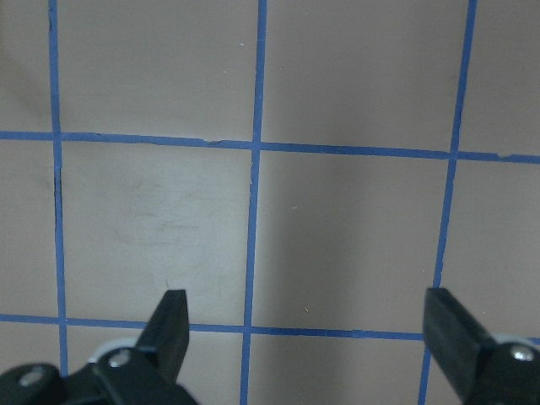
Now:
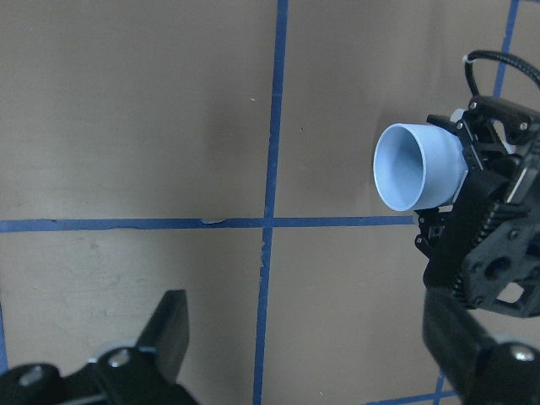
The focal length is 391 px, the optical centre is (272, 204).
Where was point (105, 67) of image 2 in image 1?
[135, 30]
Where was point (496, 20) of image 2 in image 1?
out of view
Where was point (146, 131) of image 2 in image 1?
[161, 74]
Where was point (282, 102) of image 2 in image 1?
[262, 52]
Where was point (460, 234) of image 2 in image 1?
moved
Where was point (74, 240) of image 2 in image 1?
[111, 153]
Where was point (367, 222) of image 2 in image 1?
[340, 153]
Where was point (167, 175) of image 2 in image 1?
[175, 107]
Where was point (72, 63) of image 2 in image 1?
[114, 28]
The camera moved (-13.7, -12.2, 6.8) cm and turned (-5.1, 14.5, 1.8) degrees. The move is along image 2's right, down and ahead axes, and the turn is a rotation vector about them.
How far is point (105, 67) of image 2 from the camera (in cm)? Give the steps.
Same point in image 1: (135, 30)
Lens distortion: small
With the camera's turn undone = (135, 30) rotated by (5.1, -14.5, -1.8) degrees = (-8, -36)
Disparity in x = -8 − 105 = -113 px
Pixels from centre = -8 − 272 = -280 px
Depth = (focal length × move right − pixels from centre × move ahead) ÷ disparity = (391 × (-13.7) − (-280) × 6.8) ÷ (-113) = (-5356.7 − (-1904)) ÷ (-113) = -3452.7 ÷ (-113) = 30.6 cm
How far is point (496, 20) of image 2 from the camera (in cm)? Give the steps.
Same point in image 1: out of view, so can't triangulate
Estimated depth ≈ 39.9 cm
